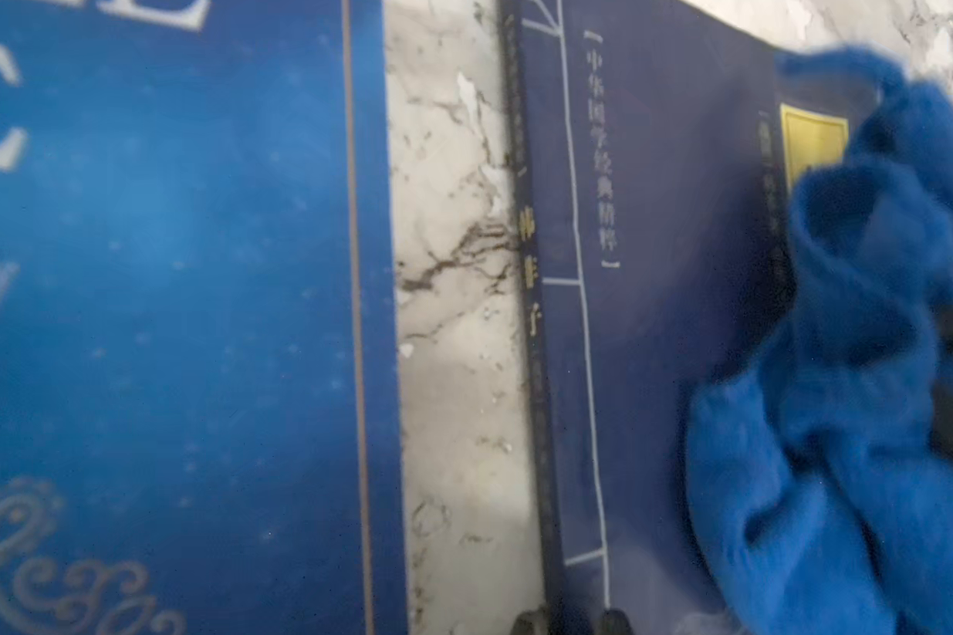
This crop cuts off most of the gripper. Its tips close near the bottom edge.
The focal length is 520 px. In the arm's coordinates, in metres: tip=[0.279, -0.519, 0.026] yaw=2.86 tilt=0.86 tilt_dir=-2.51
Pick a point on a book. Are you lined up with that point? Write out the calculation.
Book: at (660, 315)
Spot straight below the gripper: (556, 629)
Gap right in the image ≈ 0.022 m
Gap up in the image ≈ 0.055 m
Image right, in the arm's axes = (cos(yaw), sin(yaw)) = (cos(2.86), sin(2.86)) = (-0.961, 0.278)
Image up, in the arm's axes = (-sin(yaw), cos(yaw)) = (-0.278, -0.961)
Move = gap right · image right + gap up · image up = 0.022 · (-0.961, 0.278) + 0.055 · (-0.278, -0.961) = (-0.036, -0.047) m
Goal = tip + move = (0.279, -0.519) + (-0.036, -0.047) = (0.243, -0.566) m
Distance to move = √((-0.036)² + (-0.047)²) = 0.059 m
Lined up (within 0.02 m)? 0.059 ≥ 0.02, so no
